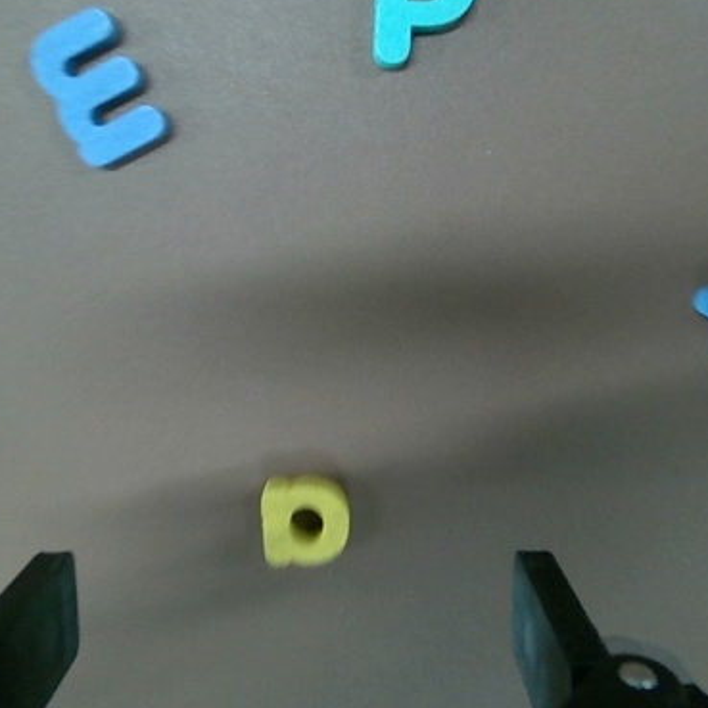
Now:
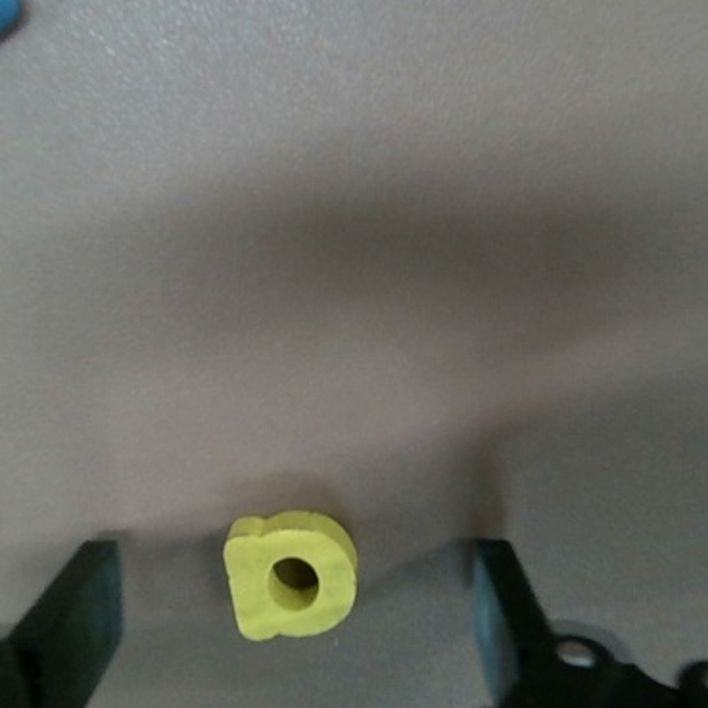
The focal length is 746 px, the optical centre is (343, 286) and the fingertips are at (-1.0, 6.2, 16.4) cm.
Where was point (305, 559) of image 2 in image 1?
[315, 509]
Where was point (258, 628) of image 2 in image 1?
[278, 557]
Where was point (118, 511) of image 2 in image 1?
[186, 467]
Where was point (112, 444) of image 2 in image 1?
[189, 420]
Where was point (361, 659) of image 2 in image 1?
[348, 584]
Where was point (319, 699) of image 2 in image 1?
[315, 613]
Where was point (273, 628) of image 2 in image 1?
[289, 558]
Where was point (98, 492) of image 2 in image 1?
[174, 454]
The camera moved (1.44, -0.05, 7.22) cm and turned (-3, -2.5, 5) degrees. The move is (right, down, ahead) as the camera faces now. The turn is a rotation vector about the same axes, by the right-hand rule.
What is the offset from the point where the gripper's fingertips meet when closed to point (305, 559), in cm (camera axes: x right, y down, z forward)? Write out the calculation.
Match in image 1: (315, 509)
Lens distortion: small
Corrected for the turn = (315, 509) rotated by (3, 2.5, -5) degrees = (365, 467)
Shift in y = 467 - 559 = -92 px
Pixels from centre = 467 - 286 = 181 px
Depth = (focal length * move down - pixels from centre * move ahead) / shift = (746 * (-0.05) - 181 * 7.22) / (-92) = (-37.3 - 1306.82) / (-92) = -1344.12 / (-92) = 14.6 cm
Right of the camera = (x - centre x) * depth / focal length = (305 - 343) * 14.6 / 746 = -0.7 cm
Down from the camera = (y - centre y) * depth / focal length = (559 - 286) * 14.6 / 746 = 5.3 cm
Offset = (right, down, depth) - fingertips = (-0.7, 5.3, 14.6) - (-1.0, 6.2, 16.4) = (0.3, -0.9, -1.8) cm
If I closed now, would that point be between the fingertips? yes
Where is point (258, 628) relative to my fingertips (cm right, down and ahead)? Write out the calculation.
Match in image 1: (278, 557)
Lens distortion: small
Corrected for the turn = (278, 557) rotated by (3, 2.5, -5) degrees = (333, 516)
Shift in y = 516 - 628 = -112 px
Pixels from centre = 516 - 286 = 230 px
Depth = (focal length * move down - pixels from centre * move ahead) / shift = (746 * (-0.05) - 230 * 7.22) / (-112) = (-37.3 - 1660.6) / (-112) = -1697.9 / (-112) = 15.2 cm
Right of the camera = (x - centre x) * depth / focal length = (258 - 343) * 15.2 / 746 = -1.7 cm
Down from the camera = (y - centre y) * depth / focal length = (628 - 286) * 15.2 / 746 = 7.0 cm
Offset = (right, down, depth) - fingertips = (-1.7, 7.0, 15.2) - (-1.0, 6.2, 16.4) = (-0.7, 0.8, -1.2) cm
If I closed now, would that point be between the fingertips? yes
